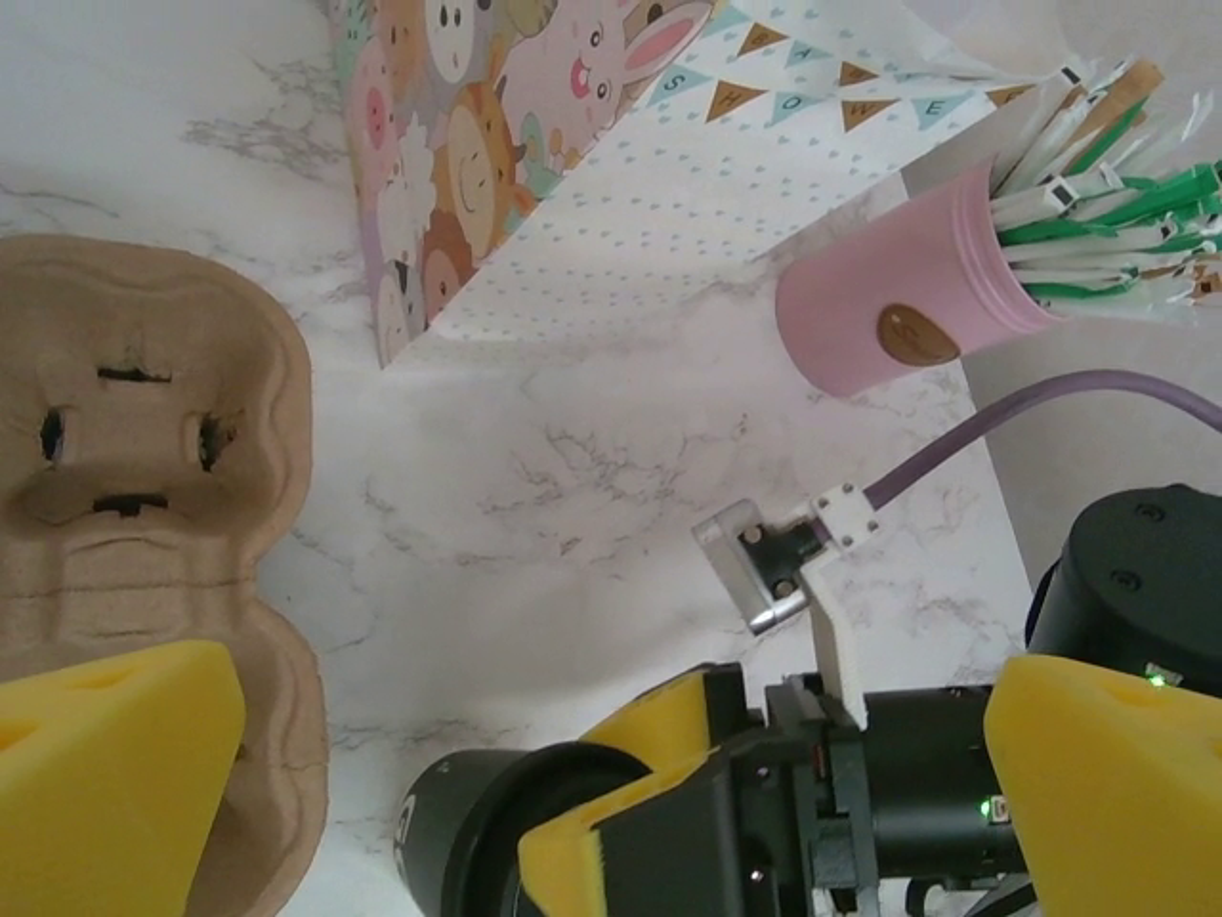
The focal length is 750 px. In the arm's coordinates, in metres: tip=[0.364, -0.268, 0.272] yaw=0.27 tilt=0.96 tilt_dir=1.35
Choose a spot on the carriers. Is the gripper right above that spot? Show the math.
Carriers: at (155, 440)
Spot straight below the gripper: (312, 677)
Error right in the image ≈ -0.055 m
Error up in the image ≈ 0.080 m
Image right, in the arm's axes = (cos(yaw), sin(yaw)) = (cos(0.27), sin(0.27)) = (0.964, 0.267)
Image up, in the arm's axes = (-sin(yaw), cos(yaw)) = (-0.267, 0.964)
Move = error right × image right + error up × image up = -0.055 × (0.964, 0.267) + 0.080 × (-0.267, 0.964) = (-0.074, 0.062) m
Target = tip + move = (0.364, -0.268) + (-0.074, 0.062) = (0.290, -0.206) m
Distance to move = √((-0.074)² + 0.062²) = 0.097 m
Lined up (within 0.02 m)? 0.097 ≥ 0.02, so no
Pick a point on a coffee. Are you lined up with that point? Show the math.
Coffee: at (449, 841)
Spot straight below the gripper: (312, 677)
Error right in the image ≈ 0.046 m
Error up in the image ≈ -0.050 m
Image right, in the arm's axes = (cos(yaw), sin(yaw)) = (cos(0.27), sin(0.27)) = (0.964, 0.267)
Image up, in the arm's axes = (-sin(yaw), cos(yaw)) = (-0.267, 0.964)
Move = error right × image right + error up × image up = 0.046 × (0.964, 0.267) + (-0.050) × (-0.267, 0.964) = (0.058, -0.036) m
Target = tip + move = (0.364, -0.268) + (0.058, -0.036) = (0.422, -0.304) m
Distance to move = √(0.058² + (-0.036)²) = 0.068 m
Lined up (within 0.02 m)? 0.068 ≥ 0.02, so no
